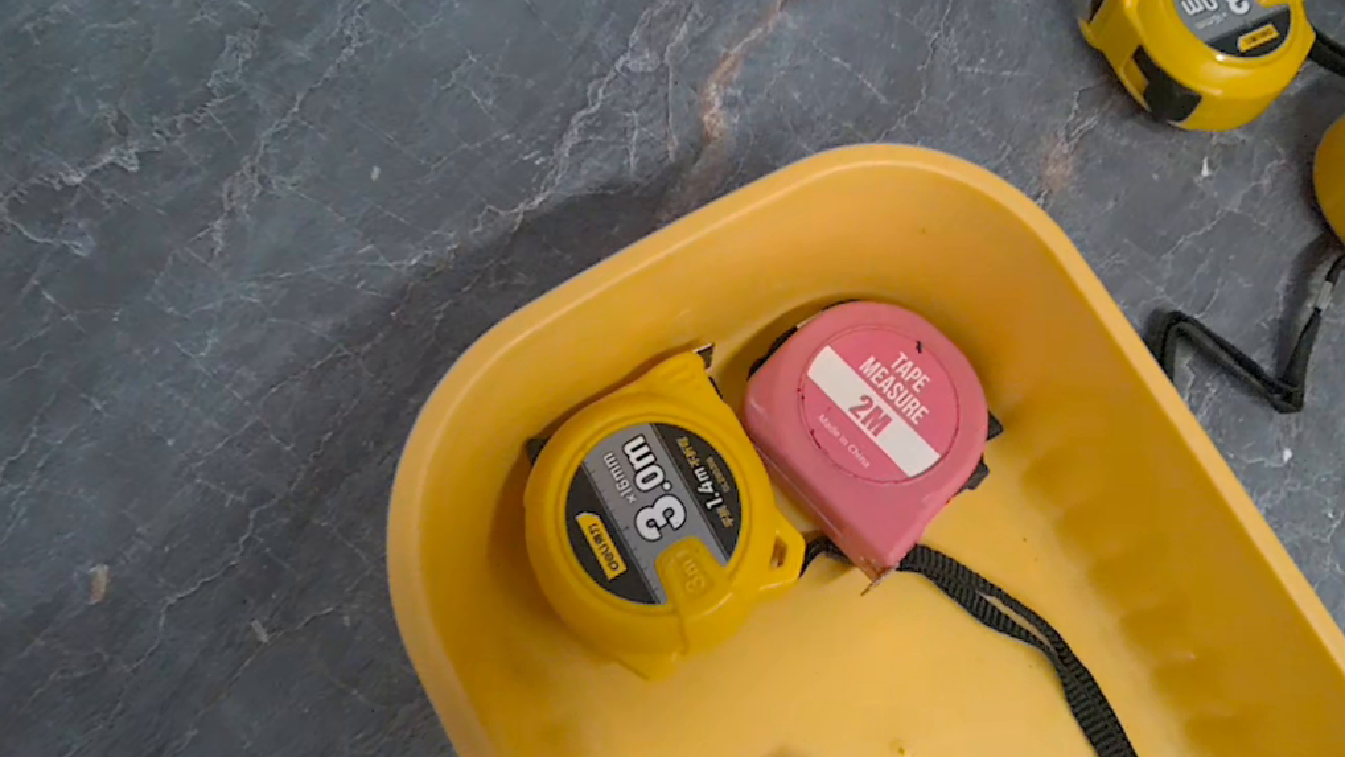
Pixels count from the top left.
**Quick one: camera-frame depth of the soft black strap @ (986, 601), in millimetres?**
243 mm

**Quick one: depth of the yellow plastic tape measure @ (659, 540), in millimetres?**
204 mm

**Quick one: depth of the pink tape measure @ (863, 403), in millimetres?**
231 mm

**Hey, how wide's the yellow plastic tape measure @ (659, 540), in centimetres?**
5.7 cm

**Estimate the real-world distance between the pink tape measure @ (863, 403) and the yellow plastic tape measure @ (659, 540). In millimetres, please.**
64 mm

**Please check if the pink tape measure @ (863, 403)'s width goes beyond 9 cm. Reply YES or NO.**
NO

